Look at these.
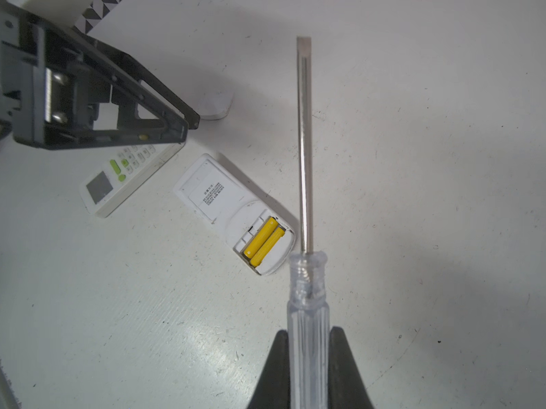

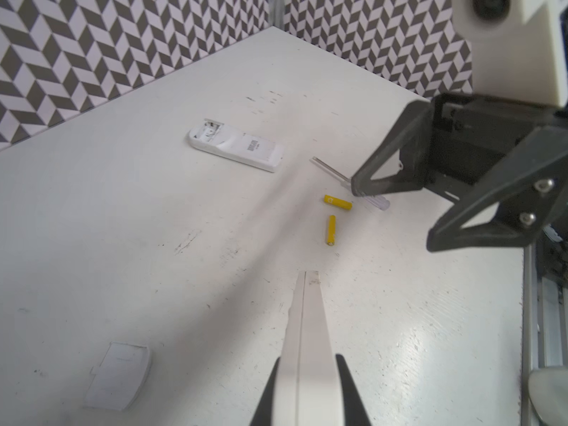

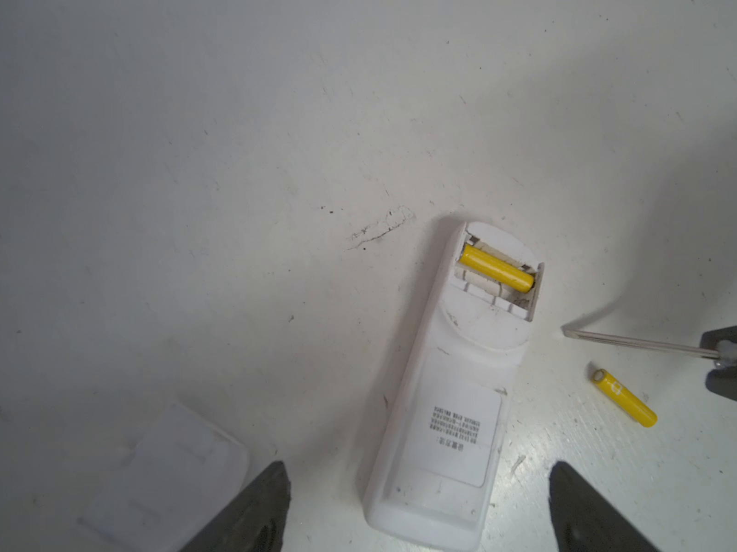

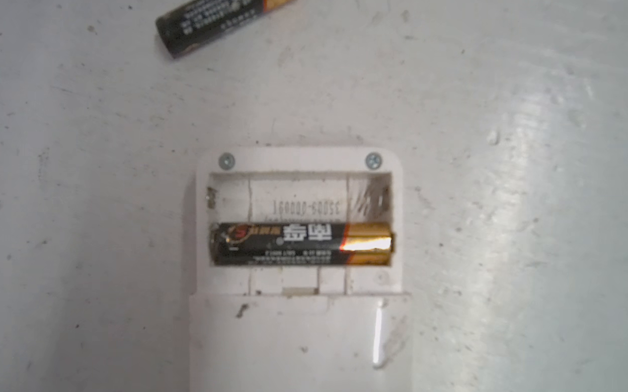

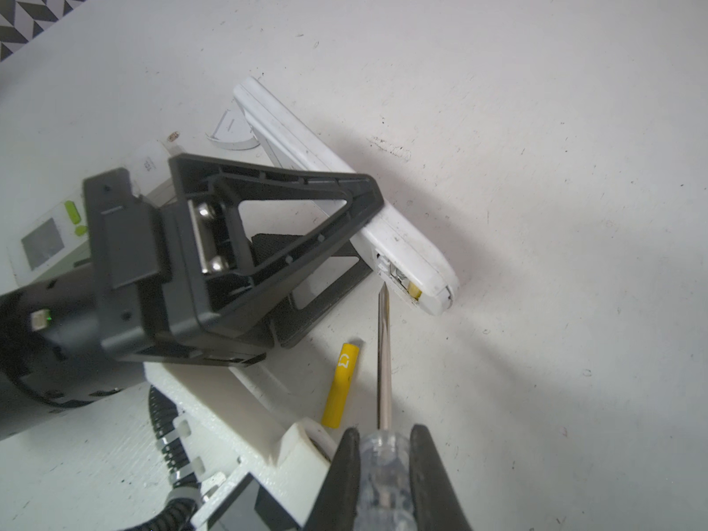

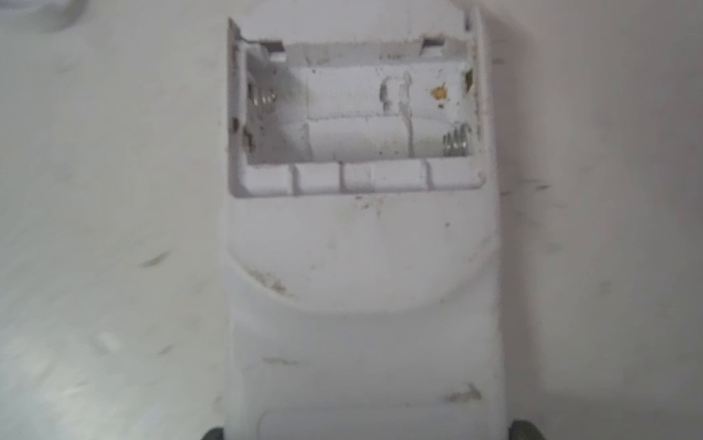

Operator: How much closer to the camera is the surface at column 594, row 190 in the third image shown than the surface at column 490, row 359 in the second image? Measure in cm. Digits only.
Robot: 5.3
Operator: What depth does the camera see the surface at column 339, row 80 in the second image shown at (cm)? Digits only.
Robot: 58.3
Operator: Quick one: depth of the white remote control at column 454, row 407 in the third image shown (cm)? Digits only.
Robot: 13.6
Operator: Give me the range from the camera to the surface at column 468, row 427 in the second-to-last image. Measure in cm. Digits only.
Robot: 14.7
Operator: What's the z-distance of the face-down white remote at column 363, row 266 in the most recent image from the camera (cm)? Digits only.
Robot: 9.1
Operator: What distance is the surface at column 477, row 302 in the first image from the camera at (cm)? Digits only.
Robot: 15.6
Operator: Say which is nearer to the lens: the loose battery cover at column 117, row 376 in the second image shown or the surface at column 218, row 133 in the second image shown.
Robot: loose battery cover at column 117, row 376 in the second image shown
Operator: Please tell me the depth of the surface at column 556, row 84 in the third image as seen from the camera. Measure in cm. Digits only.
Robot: 21.6
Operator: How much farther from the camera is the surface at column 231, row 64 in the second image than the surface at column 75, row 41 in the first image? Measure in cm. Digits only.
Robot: 40.3
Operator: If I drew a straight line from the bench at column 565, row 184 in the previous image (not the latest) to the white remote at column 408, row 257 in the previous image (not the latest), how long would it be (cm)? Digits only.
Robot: 14.4
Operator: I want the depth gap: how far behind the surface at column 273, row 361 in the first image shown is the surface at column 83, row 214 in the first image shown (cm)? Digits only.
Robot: 25.8
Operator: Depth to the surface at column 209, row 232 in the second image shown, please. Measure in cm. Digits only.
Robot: 31.4
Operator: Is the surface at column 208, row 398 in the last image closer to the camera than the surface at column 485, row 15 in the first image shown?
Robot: Yes
